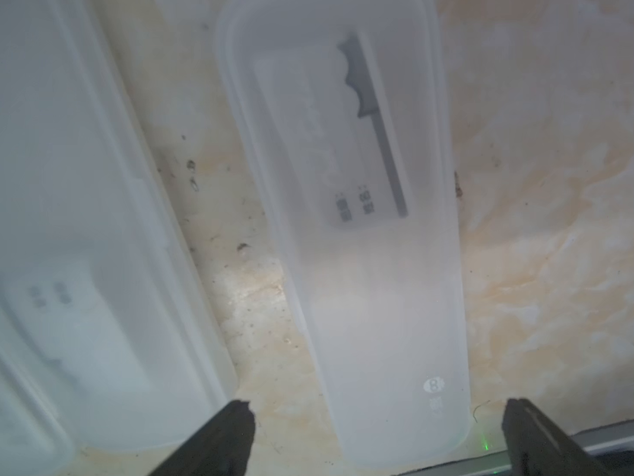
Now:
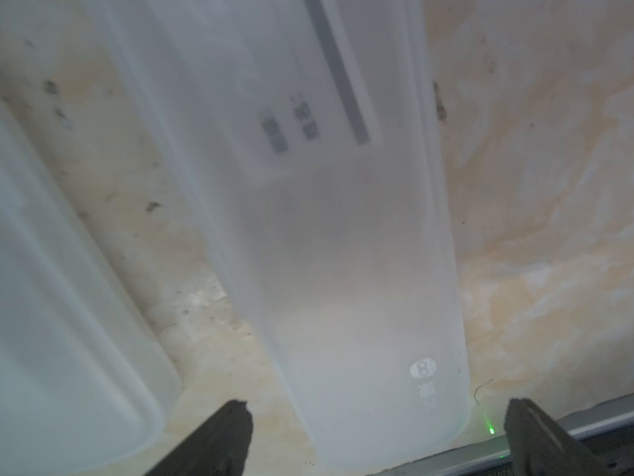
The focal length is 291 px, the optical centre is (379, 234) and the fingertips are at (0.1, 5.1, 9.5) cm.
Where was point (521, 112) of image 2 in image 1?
[518, 194]
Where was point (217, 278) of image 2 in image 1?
[281, 300]
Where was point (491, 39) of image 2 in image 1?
[497, 145]
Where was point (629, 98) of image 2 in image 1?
[601, 188]
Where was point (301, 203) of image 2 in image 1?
[352, 252]
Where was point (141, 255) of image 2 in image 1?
[227, 280]
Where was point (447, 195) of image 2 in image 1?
[459, 250]
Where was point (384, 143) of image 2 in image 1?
[418, 217]
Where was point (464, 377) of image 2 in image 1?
[465, 395]
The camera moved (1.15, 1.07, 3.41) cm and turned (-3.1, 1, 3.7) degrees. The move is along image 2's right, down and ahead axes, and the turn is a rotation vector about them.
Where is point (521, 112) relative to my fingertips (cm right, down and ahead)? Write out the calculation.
In image 1: (518, 194)
Lens distortion: small
With the camera's turn undone = (518, 194) rotated by (3.1, -1, -3.7) degrees = (510, 169)
Parallax in y = 169 - 112 = 57 px
Pixels from centre = 169 - 234 = -65 px
Depth = (focal length * move down - pixels from centre * move ahead) / parallax = (291 * 1.07 - (-65) * 3.41) / 57 = (311.37 - (-221.65)) / 57 = 533.02 / 57 = 9.4 cm
Right of the camera ≈ 4.6 cm
Down from the camera ≈ -3.7 cm
From the fingertips = (right, down, depth) - fingertips = (4.6, -3.7, 9.4) - (0.1, 5.1, 9.5) = (4.5, -8.8, -0.1) cm
Between the fingers? no
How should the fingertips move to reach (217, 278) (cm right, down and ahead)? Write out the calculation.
In image 1: (281, 300)
Lens distortion: small
With the camera's turn undone = (281, 300) rotated by (3.1, -1, -3.7) degrees = (280, 290)
Parallax in x = 280 - 217 = 63 px
Pixels from centre = 280 - 379 = -99 px
Depth = (focal length * move right - pixels from centre * move ahead) / parallax = (291 * 1.15 - (-99) * 3.41) / 63 = (334.65 - (-337.59)) / 63 = 672.24 / 63 = 10.7 cm
Right of the camera = (x - centre x) * depth / focal length = (217 - 379) * 10.7 / 291 = -6.0 cm
Down from the camera = (y - centre y) * depth / focal length = (278 - 234) * 10.7 / 291 = 1.6 cm
From the fingertips = (right, down, depth) - fingertips = (-6.0, 1.6, 10.7) - (0.1, 5.1, 9.5) = (-6.1, -3.5, 1.2) cm
Between the fingers? no
